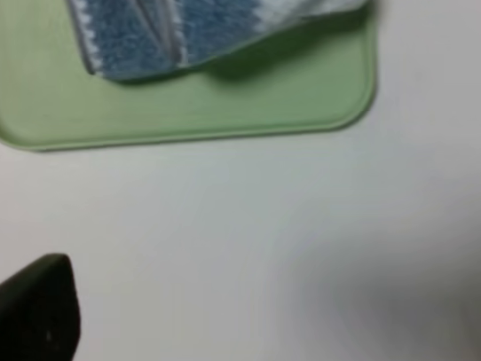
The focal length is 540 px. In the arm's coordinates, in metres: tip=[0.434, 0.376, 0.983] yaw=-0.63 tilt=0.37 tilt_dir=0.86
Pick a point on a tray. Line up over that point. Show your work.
Tray: at (305, 80)
Going straight down, the gripper lands at: (270, 187)
Offset right in the picture ≈ 0.025 m
Offset up in the picture ≈ 0.074 m
Picture right, in the arm's axes = (cos(yaw), sin(yaw)) = (cos(-0.63), sin(-0.63)) = (0.808, -0.589)
Picture up, in the arm's axes = (-sin(yaw), cos(yaw)) = (0.589, 0.808)
Move = offset right · picture right + offset up · picture up = 0.025 · (0.808, -0.589) + 0.074 · (0.589, 0.808) = (0.064, 0.045) m
New position = tip + move = (0.434, 0.376) + (0.064, 0.045) = (0.498, 0.421) m
Length of the move = √(0.064² + 0.045²) = 0.078 m
Lined up already (within 0.02 m)? 0.078 ≥ 0.02, so no
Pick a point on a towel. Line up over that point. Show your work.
Towel: at (160, 7)
Going straight down, the gripper lands at: (270, 187)
Offset right in the picture ≈ -0.064 m
Offset up in the picture ≈ 0.111 m
Picture right, in the arm's axes = (cos(yaw), sin(yaw)) = (cos(-0.63), sin(-0.63)) = (0.808, -0.589)
Picture up, in the arm's axes = (-sin(yaw), cos(yaw)) = (0.589, 0.808)
Move = offset right · picture right + offset up · picture up = -0.064 · (0.808, -0.589) + 0.111 · (0.589, 0.808) = (0.014, 0.127) m
New position = tip + move = (0.434, 0.376) + (0.014, 0.127) = (0.448, 0.503) m
Length of the move = √(0.014² + 0.127²) = 0.128 m
Lined up already (within 0.02 m)? 0.128 ≥ 0.02, so no
